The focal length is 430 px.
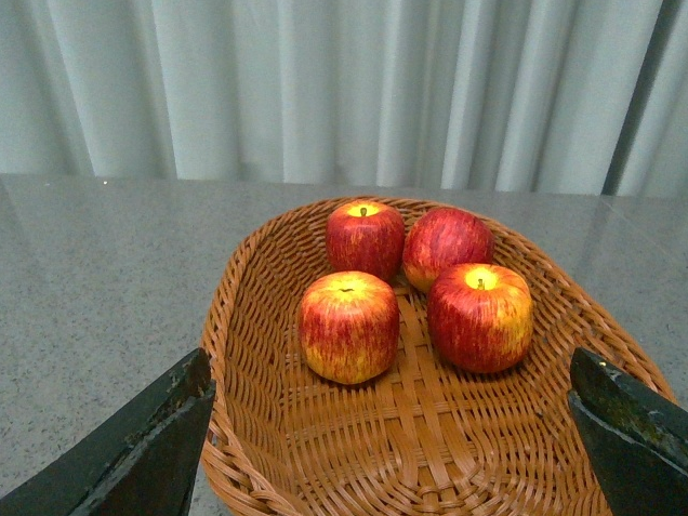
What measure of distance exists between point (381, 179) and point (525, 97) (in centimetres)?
22.6

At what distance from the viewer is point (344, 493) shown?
217 mm

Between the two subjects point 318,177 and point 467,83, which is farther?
point 318,177

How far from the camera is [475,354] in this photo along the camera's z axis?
0.27 metres

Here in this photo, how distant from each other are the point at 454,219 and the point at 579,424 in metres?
0.25

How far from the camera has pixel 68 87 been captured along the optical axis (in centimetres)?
61.9

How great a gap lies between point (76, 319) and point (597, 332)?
386mm

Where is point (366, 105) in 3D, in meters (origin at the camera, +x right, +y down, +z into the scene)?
(0.032, -0.221, 0.628)

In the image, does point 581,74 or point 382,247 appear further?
point 581,74

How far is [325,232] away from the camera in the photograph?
0.40 metres

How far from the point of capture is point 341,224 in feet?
1.14

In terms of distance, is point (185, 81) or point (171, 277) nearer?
point (171, 277)

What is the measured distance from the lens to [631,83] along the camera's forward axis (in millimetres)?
576

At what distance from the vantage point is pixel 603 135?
612mm

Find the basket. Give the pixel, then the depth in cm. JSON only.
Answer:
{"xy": [230, 323], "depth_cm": 25.6}

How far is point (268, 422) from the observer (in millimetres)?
239

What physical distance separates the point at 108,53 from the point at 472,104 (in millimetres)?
506

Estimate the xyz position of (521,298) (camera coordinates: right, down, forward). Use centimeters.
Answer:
(10.9, 2.5, 26.4)
